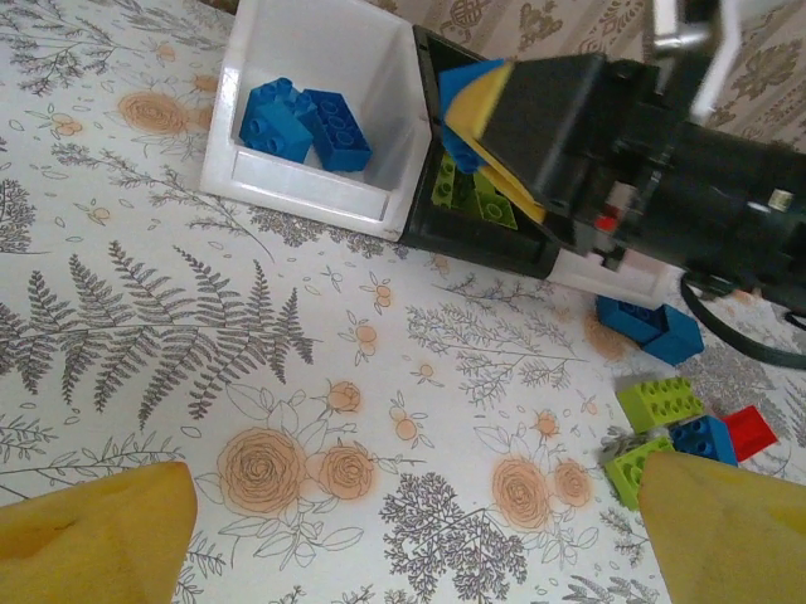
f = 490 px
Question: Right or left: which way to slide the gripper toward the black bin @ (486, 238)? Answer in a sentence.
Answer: For alignment with the black bin @ (486, 238), the direction of travel is right.

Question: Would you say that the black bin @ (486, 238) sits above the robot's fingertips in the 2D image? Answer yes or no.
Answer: Yes.

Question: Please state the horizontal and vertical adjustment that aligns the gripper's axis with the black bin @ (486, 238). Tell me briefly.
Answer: Go 5.1 cm to the right and 3.5 cm down.

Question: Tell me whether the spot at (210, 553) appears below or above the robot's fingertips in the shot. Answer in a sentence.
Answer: In the shot, the spot at (210, 553) is below the robot's fingertips.

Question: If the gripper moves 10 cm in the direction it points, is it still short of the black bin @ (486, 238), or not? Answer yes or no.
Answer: Yes.

